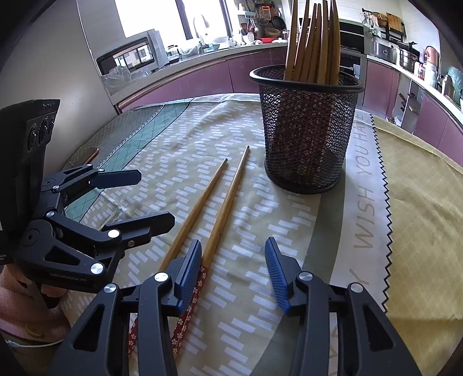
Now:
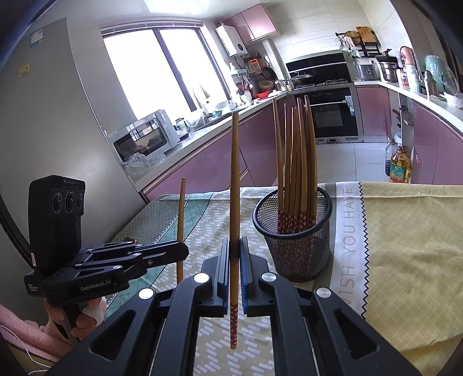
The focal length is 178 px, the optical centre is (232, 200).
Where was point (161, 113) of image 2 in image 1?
[155, 33]
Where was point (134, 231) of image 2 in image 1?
[99, 141]
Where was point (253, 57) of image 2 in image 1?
[266, 4]
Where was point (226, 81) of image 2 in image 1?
[231, 20]
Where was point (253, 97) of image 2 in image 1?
[256, 39]
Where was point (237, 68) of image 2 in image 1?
[246, 9]
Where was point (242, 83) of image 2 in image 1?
[248, 24]
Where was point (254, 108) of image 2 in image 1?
[254, 46]
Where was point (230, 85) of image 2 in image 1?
[234, 24]
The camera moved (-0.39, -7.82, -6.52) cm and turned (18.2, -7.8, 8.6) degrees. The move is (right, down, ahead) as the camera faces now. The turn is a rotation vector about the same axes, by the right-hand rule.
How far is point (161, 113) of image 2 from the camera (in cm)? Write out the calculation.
In image 1: (155, 33)
Lens distortion: too large to triangulate
Depth: about 89.8 cm
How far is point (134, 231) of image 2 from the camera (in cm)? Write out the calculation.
In image 1: (99, 141)
Lens distortion: too large to triangulate
Depth: about 49.1 cm
